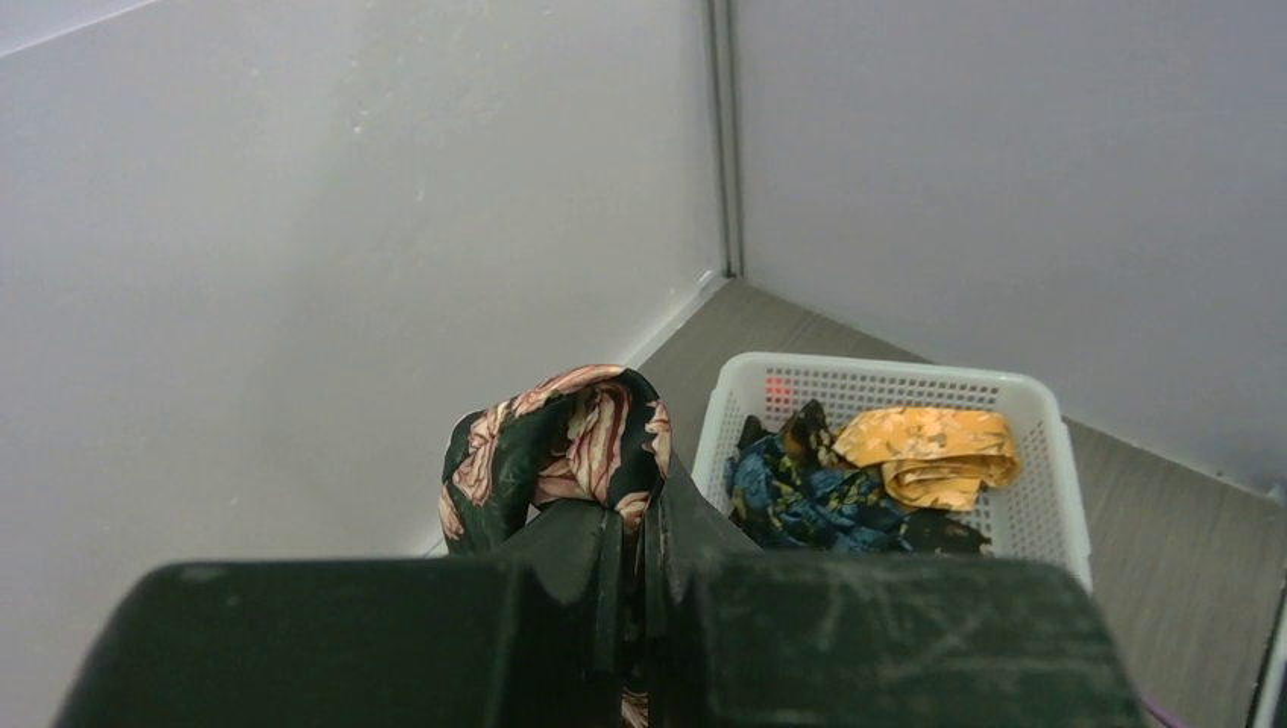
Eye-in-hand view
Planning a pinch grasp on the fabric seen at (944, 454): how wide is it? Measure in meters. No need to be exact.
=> 0.11
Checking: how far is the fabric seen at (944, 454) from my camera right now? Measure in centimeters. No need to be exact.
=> 68
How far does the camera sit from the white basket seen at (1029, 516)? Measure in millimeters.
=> 645
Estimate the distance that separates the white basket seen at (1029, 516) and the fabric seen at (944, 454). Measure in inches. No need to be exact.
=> 4
